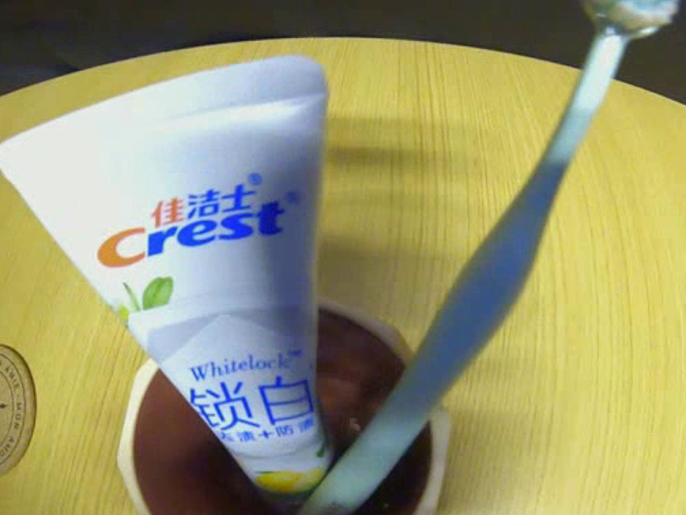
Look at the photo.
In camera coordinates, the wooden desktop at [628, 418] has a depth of 6.4 in.
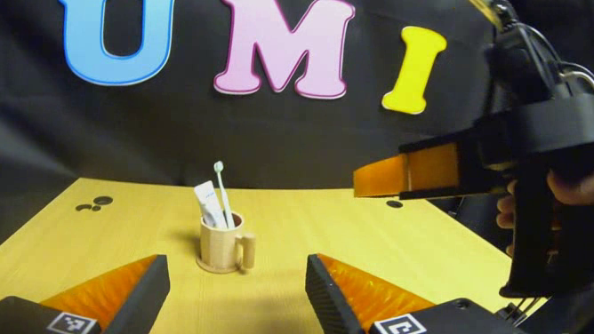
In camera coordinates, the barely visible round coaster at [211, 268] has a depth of 18.2 in.
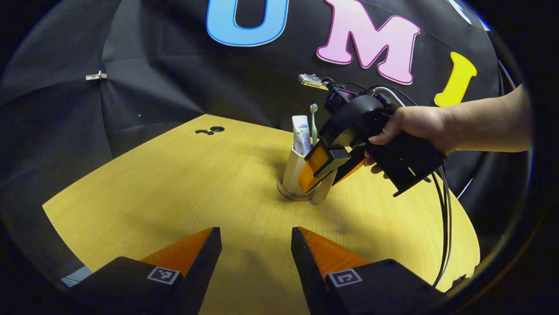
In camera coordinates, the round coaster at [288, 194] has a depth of 14.3 in.
